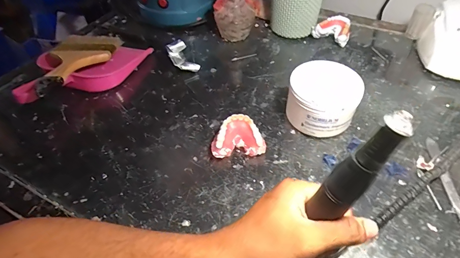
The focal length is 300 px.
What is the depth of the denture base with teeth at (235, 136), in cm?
38.6
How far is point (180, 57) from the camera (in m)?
0.499
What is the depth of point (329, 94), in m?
0.365
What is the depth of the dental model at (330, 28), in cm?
55.3
